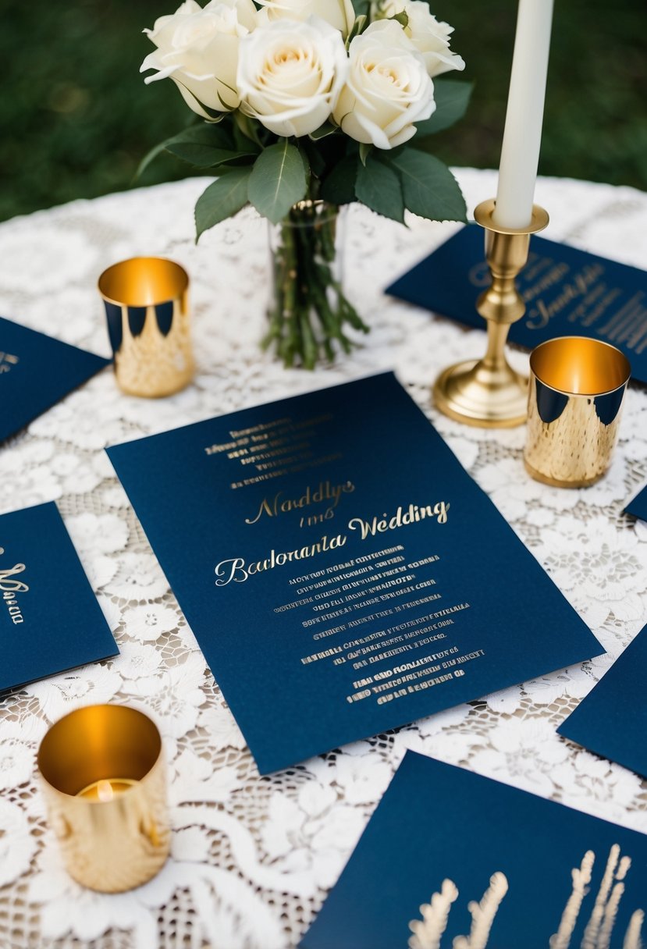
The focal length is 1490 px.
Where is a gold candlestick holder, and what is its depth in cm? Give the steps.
Position in the image: (500, 308)
Edge pixels: (479, 426), (532, 206)
Apparent size = √((532 - 479)² + (426 - 206)²) = 226 px
Physical size ≈ 11.2 cm
Distance = focal length · physical size / apparent size = 1490 · 11.2 / 226 = 73.8 cm
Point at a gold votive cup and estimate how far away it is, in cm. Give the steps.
Position in the image: (106, 796)
Edge pixels: (93, 705), (122, 891)
Apparent size = √((122 - 93)² + (891 - 705)²) = 188 px
Physical size ≈ 6.9 cm
Distance = focal length · physical size / apparent size = 1490 · 6.9 / 188 = 54.7 cm
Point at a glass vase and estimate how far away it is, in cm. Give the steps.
Position in the image: (308, 288)
Edge pixels: (308, 200), (311, 367)
Apparent size = √((311 - 308)² + (367 - 200)²) = 167 px
Physical size ≈ 8.5 cm
Distance = focal length · physical size / apparent size = 1490 · 8.5 / 167 = 75.8 cm
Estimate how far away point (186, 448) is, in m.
0.716
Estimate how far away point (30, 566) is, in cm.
66.0
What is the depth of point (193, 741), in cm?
59.8
